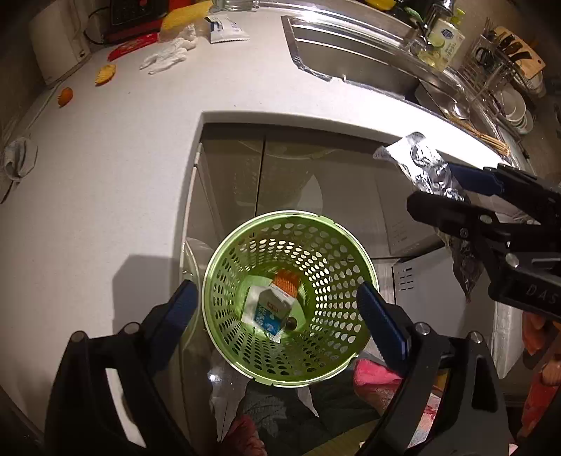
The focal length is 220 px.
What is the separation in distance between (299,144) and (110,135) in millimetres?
230

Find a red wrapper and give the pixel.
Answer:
[131, 47]

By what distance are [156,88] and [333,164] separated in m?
0.271

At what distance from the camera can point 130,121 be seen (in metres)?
0.177

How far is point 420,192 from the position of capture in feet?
0.317

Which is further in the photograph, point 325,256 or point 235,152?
point 325,256

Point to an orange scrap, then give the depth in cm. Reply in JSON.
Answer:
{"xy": [286, 282], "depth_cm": 54.1}

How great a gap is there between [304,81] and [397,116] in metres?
0.138

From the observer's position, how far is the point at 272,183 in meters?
0.356

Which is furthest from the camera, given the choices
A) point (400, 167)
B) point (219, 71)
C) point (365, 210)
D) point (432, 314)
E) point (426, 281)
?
point (426, 281)

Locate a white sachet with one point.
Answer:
(226, 29)

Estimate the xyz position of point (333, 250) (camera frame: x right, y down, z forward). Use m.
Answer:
(0.105, 0.040, 0.386)

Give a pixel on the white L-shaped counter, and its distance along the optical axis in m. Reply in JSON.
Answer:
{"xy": [105, 175], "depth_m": 0.152}

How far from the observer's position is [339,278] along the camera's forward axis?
0.409 meters

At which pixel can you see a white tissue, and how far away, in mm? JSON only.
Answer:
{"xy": [164, 58], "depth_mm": 214}

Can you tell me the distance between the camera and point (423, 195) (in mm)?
95

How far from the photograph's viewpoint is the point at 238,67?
22.7 centimetres

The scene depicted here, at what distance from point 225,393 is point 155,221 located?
2.845ft

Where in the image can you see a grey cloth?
(15, 161)

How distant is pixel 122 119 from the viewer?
17.7 cm

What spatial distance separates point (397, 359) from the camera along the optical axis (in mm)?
63

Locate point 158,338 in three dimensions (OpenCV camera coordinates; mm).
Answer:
(-46, 43, 67)

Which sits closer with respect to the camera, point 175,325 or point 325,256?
point 175,325
